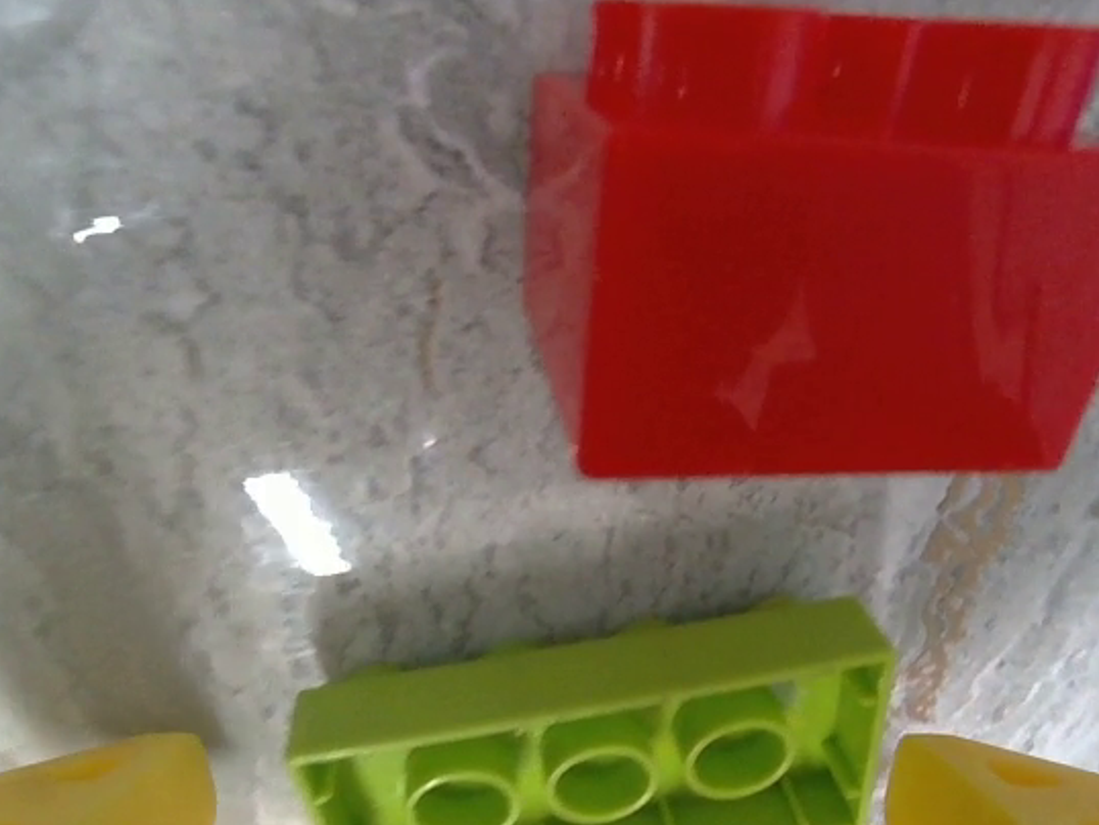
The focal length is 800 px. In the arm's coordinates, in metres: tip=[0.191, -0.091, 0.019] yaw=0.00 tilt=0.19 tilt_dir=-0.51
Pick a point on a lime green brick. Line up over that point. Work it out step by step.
Lime green brick: at (589, 764)
Where the gripper would land: (548, 780)
Offset right in the picture: about 0.005 m
Offset up in the picture: about 0.001 m
Picture right, in the arm's axes = (cos(yaw), sin(yaw)) = (cos(0.00), sin(0.00)) = (1.000, 0.000)
Picture up, in the arm's axes = (-sin(yaw), cos(yaw)) = (0.000, 1.000)
Move = offset right * picture right + offset up * picture up = 0.005 * (1.000, 0.000) + 0.001 * (0.000, 1.000) = (0.005, 0.001) m
Goal = tip + move = (0.191, -0.091) + (0.005, 0.001) = (0.196, -0.090) m
Distance to move = sqrt(0.005^2 + 0.001^2) = 0.005 m
Lined up already (within 0.02 m)? 0.005 < 0.02, so yes
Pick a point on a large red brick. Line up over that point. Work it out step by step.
Large red brick: at (834, 274)
Where the gripper would land: (548, 780)
Offset right in the picture: about 0.012 m
Offset up in the picture: about 0.066 m
Picture right, in the arm's axes = (cos(yaw), sin(yaw)) = (cos(0.00), sin(0.00)) = (1.000, 0.000)
Picture up, in the arm's axes = (-sin(yaw), cos(yaw)) = (0.000, 1.000)
Move = offset right * picture right + offset up * picture up = 0.012 * (1.000, 0.000) + 0.066 * (0.000, 1.000) = (0.012, 0.066) m
Goal = tip + move = (0.191, -0.091) + (0.012, 0.066) = (0.203, -0.025) m
Distance to move = sqrt(0.012^2 + 0.066^2) = 0.067 m
Lined up already (within 0.02 m)? 0.067 >= 0.02, so no
